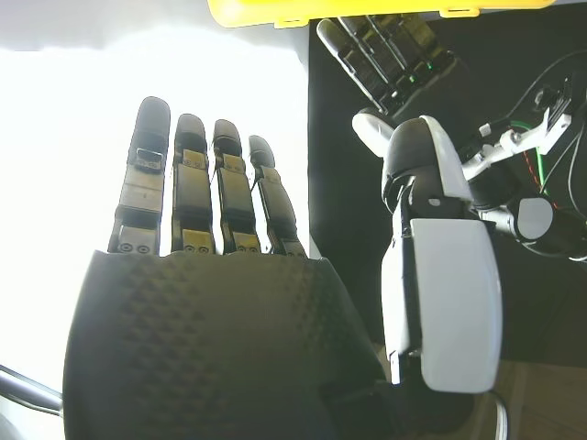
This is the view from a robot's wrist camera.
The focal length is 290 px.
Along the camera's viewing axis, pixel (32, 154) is 12 inches out.
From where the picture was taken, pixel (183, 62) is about 15 inches away.
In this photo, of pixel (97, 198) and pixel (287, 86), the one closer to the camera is pixel (97, 198).
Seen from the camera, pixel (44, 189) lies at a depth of 12 inches.
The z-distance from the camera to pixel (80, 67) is 12 inches.
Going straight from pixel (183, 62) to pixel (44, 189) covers 9 inches.
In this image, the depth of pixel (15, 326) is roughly 12 inches.
